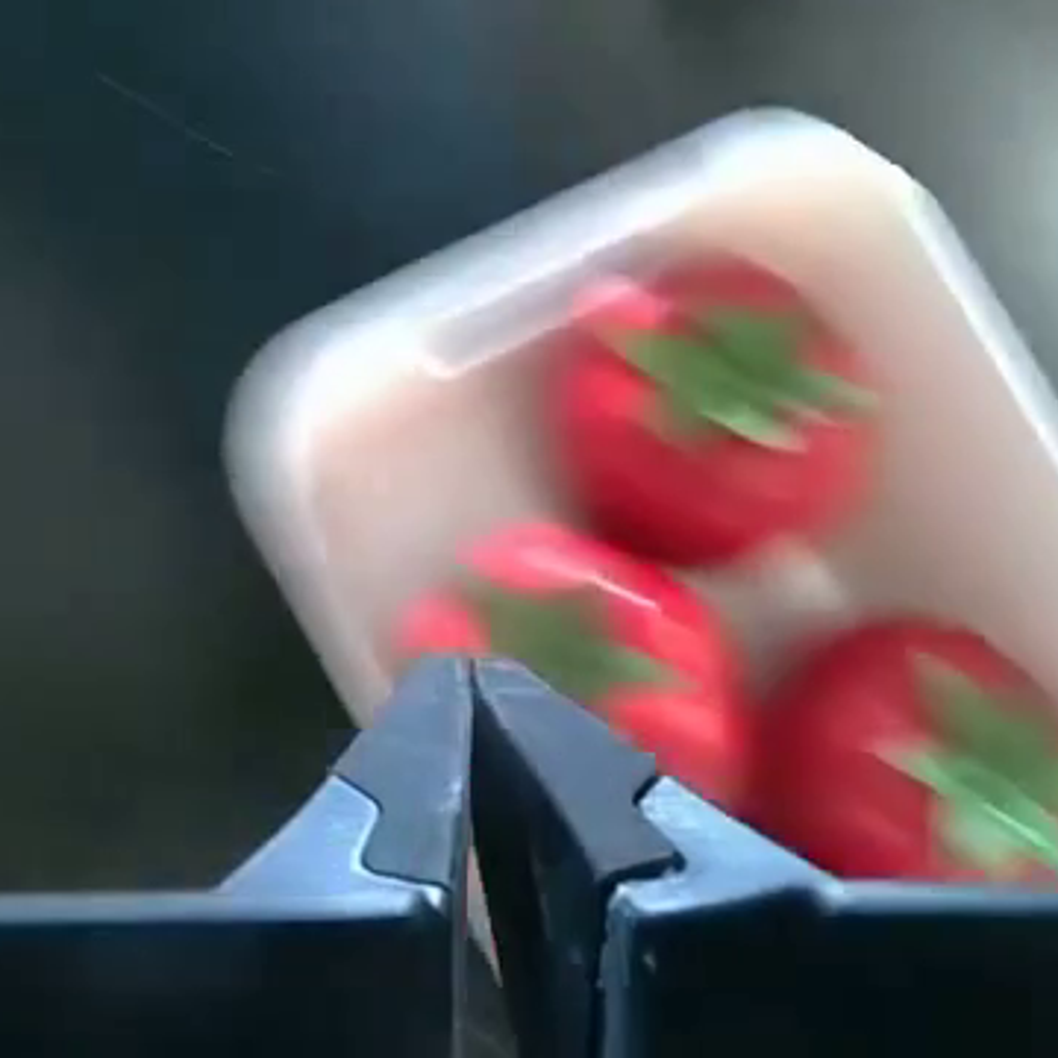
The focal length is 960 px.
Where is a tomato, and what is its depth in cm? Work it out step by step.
Location: (709, 409)
Edges: (557, 445), (864, 375)
Span in pixels = sqrt((864 - 557)**2 + (445 - 375)**2) = 315 px
True span ~ 6.2 cm
Depth = focal length * true span / span in pixels = 960 * 6.2 / 315 = 18.9 cm
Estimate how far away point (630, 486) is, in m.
0.183
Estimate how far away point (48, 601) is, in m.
0.224
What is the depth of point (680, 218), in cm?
18.4
